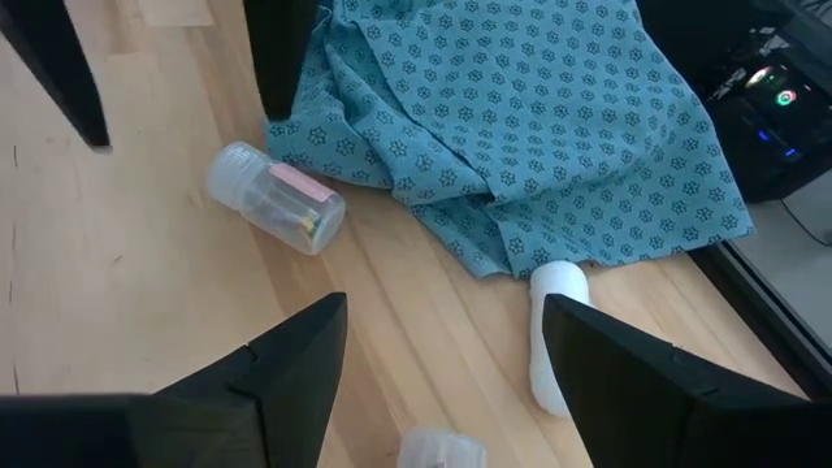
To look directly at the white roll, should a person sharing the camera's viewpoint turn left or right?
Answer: right
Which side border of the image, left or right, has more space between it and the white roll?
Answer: left
